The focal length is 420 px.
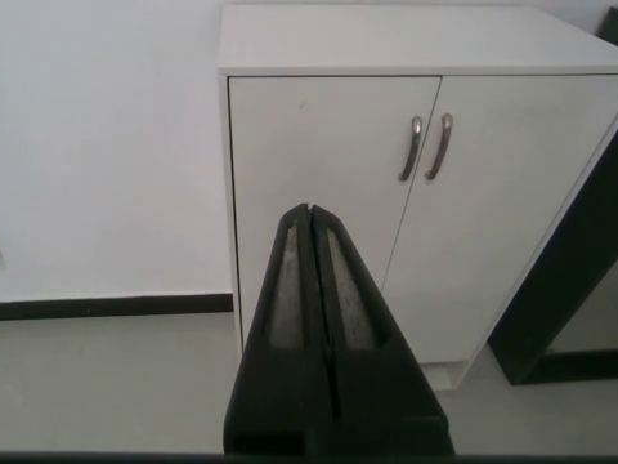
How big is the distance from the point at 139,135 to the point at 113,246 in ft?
1.09

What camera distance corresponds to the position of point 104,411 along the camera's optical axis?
1017 mm

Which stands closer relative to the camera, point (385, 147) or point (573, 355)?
point (385, 147)

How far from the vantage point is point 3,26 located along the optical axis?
70.2cm

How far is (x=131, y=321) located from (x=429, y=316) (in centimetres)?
82.6

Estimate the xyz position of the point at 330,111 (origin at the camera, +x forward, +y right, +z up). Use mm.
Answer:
(559, 27, 157)

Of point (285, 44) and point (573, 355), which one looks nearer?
point (285, 44)

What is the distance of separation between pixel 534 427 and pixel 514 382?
0.11 m

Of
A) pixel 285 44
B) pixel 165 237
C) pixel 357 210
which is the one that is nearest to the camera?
pixel 285 44

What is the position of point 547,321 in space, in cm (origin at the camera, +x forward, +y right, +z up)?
(102.7, 55.5, -21.0)

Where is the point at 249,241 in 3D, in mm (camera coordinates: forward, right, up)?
(683, -98, -16)

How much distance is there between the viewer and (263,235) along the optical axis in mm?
679

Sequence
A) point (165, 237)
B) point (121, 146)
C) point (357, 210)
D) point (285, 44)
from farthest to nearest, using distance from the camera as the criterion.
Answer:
1. point (165, 237)
2. point (121, 146)
3. point (357, 210)
4. point (285, 44)

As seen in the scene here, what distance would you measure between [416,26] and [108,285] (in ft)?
3.20

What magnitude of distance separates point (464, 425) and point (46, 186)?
1.16m

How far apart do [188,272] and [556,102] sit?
90.4 cm

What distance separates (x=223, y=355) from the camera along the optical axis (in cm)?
115.7

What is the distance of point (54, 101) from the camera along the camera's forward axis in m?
0.80

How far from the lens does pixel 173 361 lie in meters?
1.13

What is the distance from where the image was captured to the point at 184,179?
3.122 feet

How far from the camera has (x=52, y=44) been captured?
2.400 ft

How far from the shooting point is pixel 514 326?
1152 millimetres

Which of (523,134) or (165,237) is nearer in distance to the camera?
(523,134)
